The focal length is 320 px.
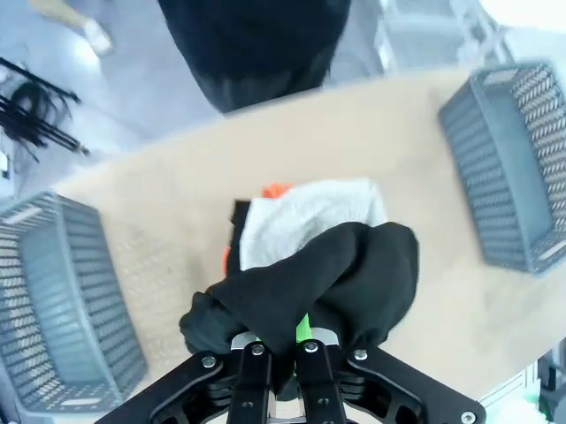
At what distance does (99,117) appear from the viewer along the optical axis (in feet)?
4.421

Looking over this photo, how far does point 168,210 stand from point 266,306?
371 mm

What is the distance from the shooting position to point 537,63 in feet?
1.167

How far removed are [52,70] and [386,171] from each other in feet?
6.173

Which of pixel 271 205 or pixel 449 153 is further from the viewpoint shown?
pixel 449 153

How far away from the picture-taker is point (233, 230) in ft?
1.114

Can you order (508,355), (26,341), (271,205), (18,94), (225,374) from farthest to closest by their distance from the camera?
1. (18,94)
2. (508,355)
3. (26,341)
4. (271,205)
5. (225,374)

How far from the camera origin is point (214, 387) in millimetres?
95

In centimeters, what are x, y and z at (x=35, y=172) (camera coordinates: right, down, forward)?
(-130.0, -21.3, 132.6)

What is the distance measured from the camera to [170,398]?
0.081m

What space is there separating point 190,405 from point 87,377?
0.508 meters

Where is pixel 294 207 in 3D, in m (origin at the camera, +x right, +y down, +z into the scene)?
(0.011, -0.005, 0.291)

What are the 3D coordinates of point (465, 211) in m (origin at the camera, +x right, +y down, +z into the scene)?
(0.300, -0.002, 0.463)

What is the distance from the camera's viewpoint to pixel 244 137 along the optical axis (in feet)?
1.515

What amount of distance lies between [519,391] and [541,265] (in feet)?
1.682

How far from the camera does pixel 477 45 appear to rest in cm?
139.1

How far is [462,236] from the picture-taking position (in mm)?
461

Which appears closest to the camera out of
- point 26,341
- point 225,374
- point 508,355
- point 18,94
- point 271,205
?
point 225,374

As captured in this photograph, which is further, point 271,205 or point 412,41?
point 412,41

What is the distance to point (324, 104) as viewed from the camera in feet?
1.531

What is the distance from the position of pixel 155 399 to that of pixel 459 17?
205.6 cm

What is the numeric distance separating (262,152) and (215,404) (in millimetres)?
397

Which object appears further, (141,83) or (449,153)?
(141,83)
